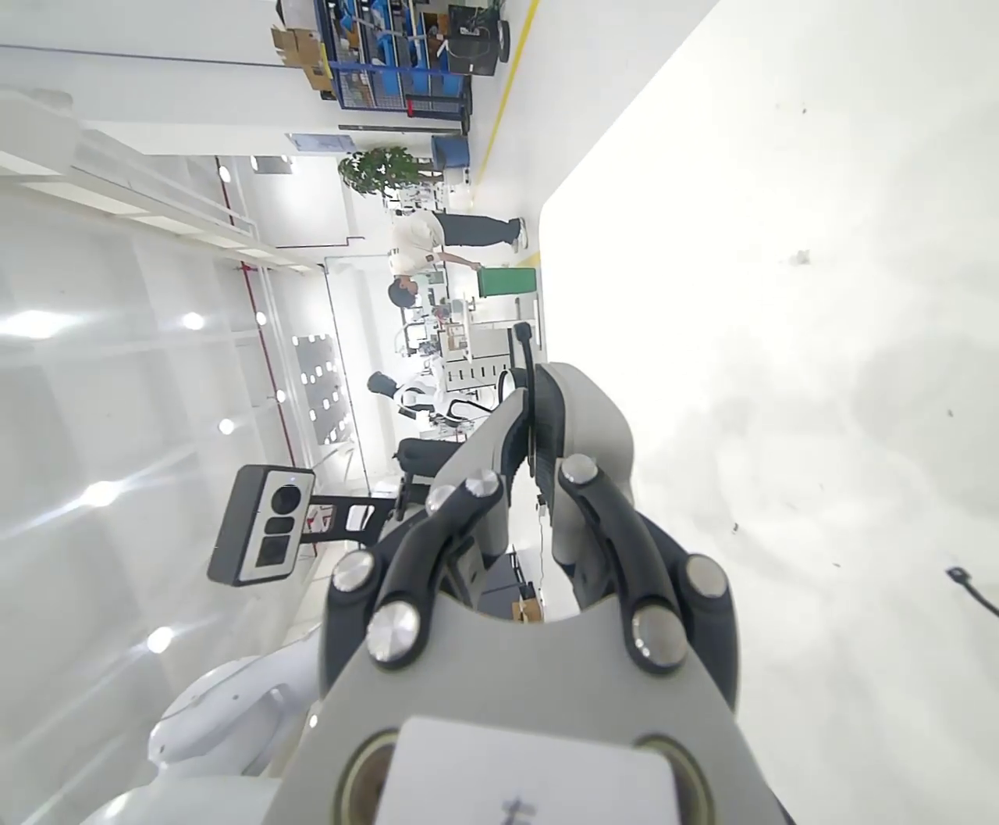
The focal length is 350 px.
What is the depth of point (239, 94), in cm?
378.8
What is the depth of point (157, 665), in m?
3.407
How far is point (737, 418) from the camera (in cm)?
25.9
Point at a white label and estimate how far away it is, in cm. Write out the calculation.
Pixel: (453, 772)
Endpoints: (389, 771), (670, 771)
Size in pixels = 670 − 389 = 281 px
Actual size ≈ 3.5 cm
Depth = focal length × actual size / size in pixels = 350 × 3.5 / 281 = 4.4 cm
